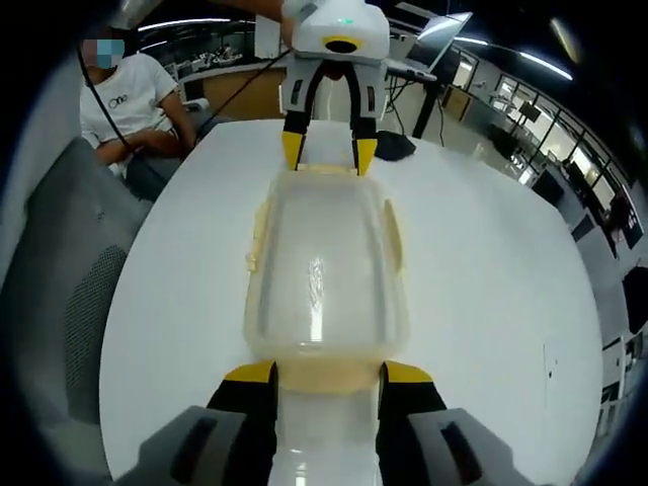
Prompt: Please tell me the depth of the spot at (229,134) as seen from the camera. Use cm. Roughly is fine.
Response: Roughly 32 cm.

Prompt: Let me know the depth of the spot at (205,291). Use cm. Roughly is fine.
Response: Roughly 17 cm.

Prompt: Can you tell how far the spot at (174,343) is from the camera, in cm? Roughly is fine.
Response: Roughly 14 cm.

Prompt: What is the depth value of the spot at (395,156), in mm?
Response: Roughly 308 mm.

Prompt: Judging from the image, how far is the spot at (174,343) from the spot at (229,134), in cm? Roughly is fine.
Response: Roughly 36 cm.

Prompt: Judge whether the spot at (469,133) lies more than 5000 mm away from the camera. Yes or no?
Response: No.

